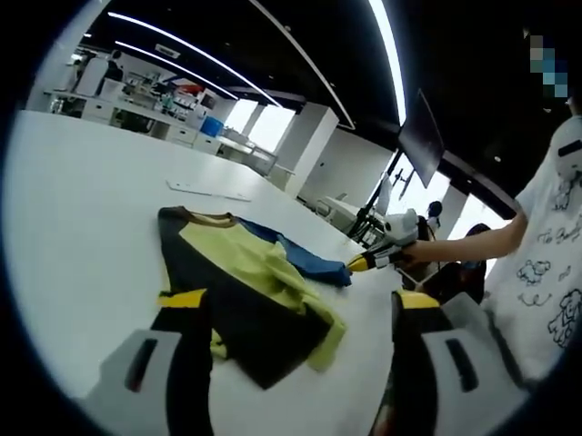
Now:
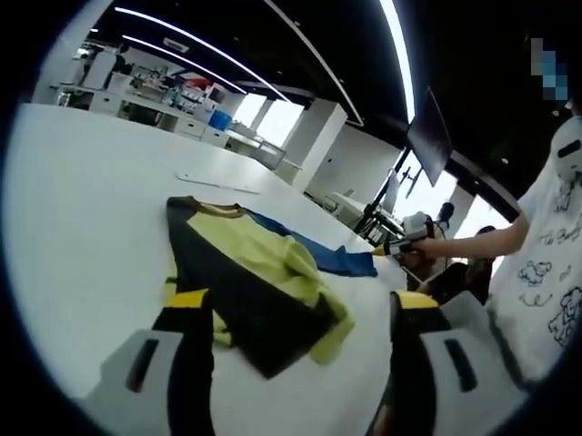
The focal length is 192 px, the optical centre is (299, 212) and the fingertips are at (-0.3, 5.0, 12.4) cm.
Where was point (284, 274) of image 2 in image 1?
[277, 285]
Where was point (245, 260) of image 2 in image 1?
[238, 271]
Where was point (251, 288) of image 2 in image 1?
[245, 299]
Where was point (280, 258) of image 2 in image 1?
[273, 268]
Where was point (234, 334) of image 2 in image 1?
[228, 347]
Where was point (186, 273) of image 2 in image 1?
[180, 285]
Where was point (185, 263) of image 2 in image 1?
[177, 275]
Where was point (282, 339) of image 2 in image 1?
[277, 349]
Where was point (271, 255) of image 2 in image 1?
[263, 265]
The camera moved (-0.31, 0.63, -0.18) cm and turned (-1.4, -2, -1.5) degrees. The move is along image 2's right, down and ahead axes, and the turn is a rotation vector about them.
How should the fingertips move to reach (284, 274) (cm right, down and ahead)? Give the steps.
Match in image 1: (277, 285)
Lens distortion: small
With the camera's turn undone = (277, 285) rotated by (1.4, 2, 1.5) degrees = (282, 279)
Parallax in y = 279 − 274 = 5 px, too small to triangulate
Depth by eye ≈ 29.9 cm
Right of the camera ≈ -2.5 cm
Down from the camera ≈ 10.1 cm
From the fingertips = (right, down, depth) − fingertips = (-2.5, 10.1, 29.9) − (-0.3, 5.0, 12.4) = (-2.2, 5.1, 17.5) cm
If I closed now, would that point be between the fingertips? no
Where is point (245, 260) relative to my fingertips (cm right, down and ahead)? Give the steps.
Match in image 1: (238, 271)
Lens distortion: small
With the camera's turn undone = (238, 271) rotated by (1.4, 2, 1.5) degrees = (244, 264)
Parallax in y = 264 − 260 = 4 px, too small to triangulate
Depth by eye ≈ 28.1 cm
Right of the camera ≈ -8.2 cm
Down from the camera ≈ 7.4 cm
From the fingertips = (right, down, depth) − fingertips = (-8.2, 7.4, 28.1) − (-0.3, 5.0, 12.4) = (-7.9, 2.4, 15.7) cm
If I closed now, would that point be between the fingertips? no
